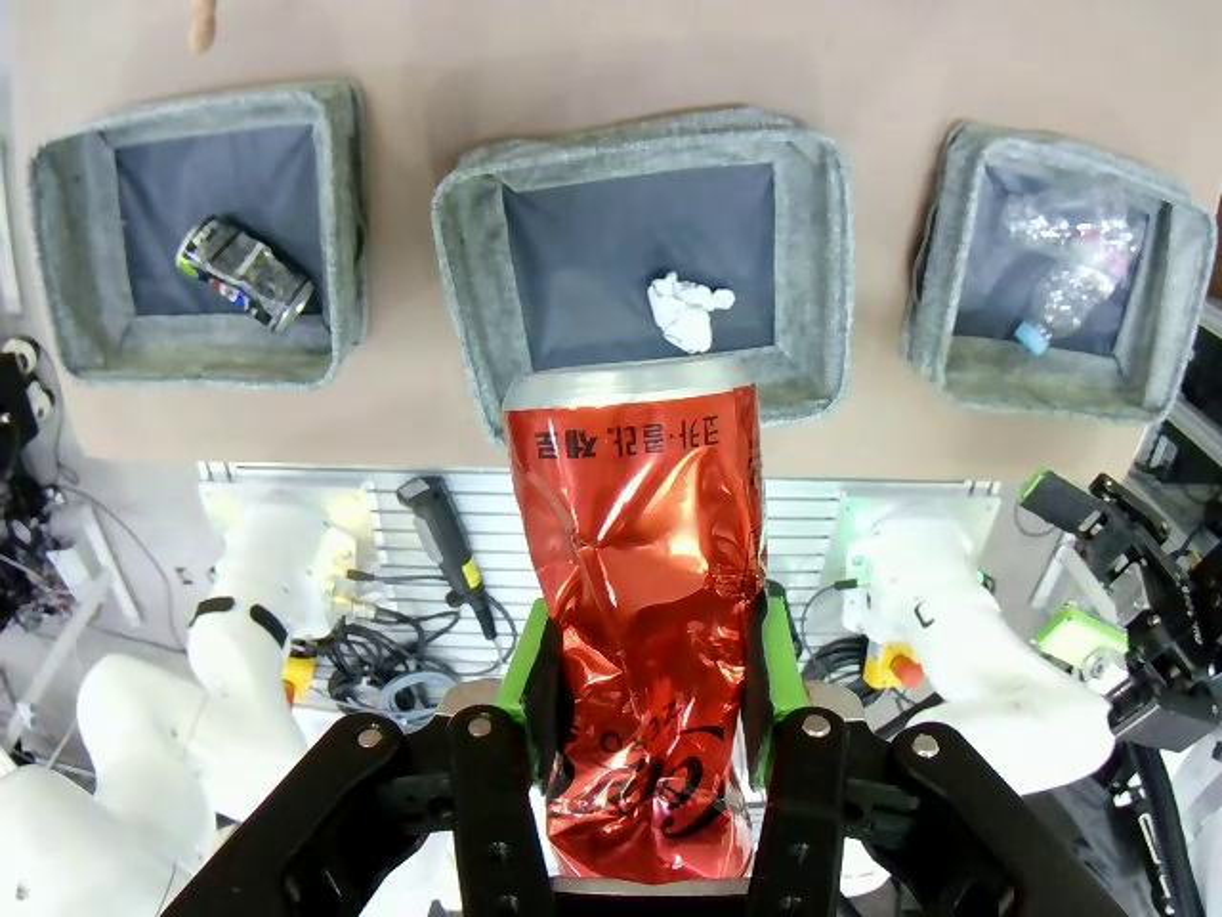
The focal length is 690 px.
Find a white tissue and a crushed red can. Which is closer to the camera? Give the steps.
White tissue: pixel (680, 304), depth: about 53.0 cm
Crushed red can: pixel (638, 488), depth: about 12.8 cm
Depths: 12.8 < 53.0
Answer: crushed red can
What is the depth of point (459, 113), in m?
0.461
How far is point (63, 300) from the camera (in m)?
0.448
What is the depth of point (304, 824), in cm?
8.7
